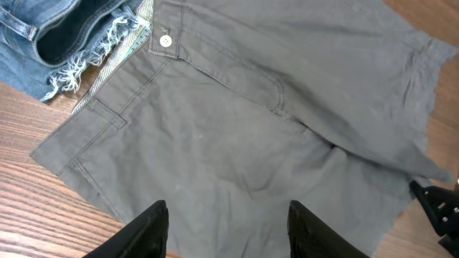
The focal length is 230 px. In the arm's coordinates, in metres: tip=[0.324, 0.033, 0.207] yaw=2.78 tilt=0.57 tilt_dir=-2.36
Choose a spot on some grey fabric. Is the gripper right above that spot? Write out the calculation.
Grey fabric: at (260, 115)
Where the gripper would land: (185, 163)
Error right in the image ≈ 0.107 m
Error up in the image ≈ 0.067 m
Image right, in the arm's axes = (cos(yaw), sin(yaw)) = (cos(2.78), sin(2.78)) = (-0.935, 0.354)
Image up, in the arm's axes = (-sin(yaw), cos(yaw)) = (-0.354, -0.935)
Move = error right * image right + error up * image up = 0.107 * (-0.935, 0.354) + 0.067 * (-0.354, -0.935) = (-0.124, -0.025) m
Goal = tip + move = (0.324, 0.033) + (-0.124, -0.025) = (0.200, 0.008) m
Length of the move = sqrt((-0.124)^2 + (-0.025)^2) = 0.126 m
Lined up (within 0.02 m)? 0.126 >= 0.02, so no
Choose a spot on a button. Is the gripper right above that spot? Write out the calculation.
Button: at (166, 39)
Where the gripper would land: (185, 163)
Error right in the image ≈ -0.029 m
Error up in the image ≈ 0.163 m
Image right, in the arm's axes = (cos(yaw), sin(yaw)) = (cos(2.78), sin(2.78)) = (-0.935, 0.354)
Image up, in the arm's axes = (-sin(yaw), cos(yaw)) = (-0.354, -0.935)
Move = error right * image right + error up * image up = -0.029 * (-0.935, 0.354) + 0.163 * (-0.354, -0.935) = (-0.031, -0.163) m
Goal = tip + move = (0.324, 0.033) + (-0.031, -0.163) = (0.293, -0.130) m
Length of the move = sqrt((-0.031)^2 + (-0.163)^2) = 0.166 m
Lined up (within 0.02 m)? 0.166 >= 0.02, so no
